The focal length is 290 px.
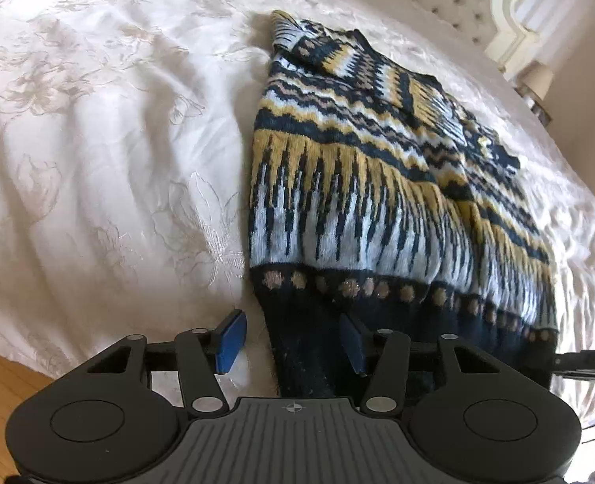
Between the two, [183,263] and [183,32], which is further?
[183,32]

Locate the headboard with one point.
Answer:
(455, 6)

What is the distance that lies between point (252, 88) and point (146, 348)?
0.211m

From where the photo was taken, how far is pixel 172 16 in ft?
0.840

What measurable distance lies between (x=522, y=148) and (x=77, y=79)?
0.825 m

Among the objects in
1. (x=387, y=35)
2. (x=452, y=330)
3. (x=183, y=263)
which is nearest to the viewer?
(x=183, y=263)

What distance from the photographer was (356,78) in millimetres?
277

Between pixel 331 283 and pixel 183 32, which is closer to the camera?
pixel 331 283

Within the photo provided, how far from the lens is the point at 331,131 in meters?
0.194

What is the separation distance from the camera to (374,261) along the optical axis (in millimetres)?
170

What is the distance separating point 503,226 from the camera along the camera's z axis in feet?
0.794

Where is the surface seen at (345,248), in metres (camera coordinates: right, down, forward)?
(0.026, 0.004, 0.161)

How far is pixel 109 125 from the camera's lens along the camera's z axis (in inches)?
5.77

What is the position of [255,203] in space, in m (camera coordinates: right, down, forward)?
(-0.023, -0.021, 0.158)

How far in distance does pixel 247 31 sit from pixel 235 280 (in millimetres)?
305

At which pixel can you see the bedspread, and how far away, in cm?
(100, 164), 13.6 cm

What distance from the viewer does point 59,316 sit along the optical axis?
0.099m

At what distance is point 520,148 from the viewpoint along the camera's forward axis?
1.726 ft
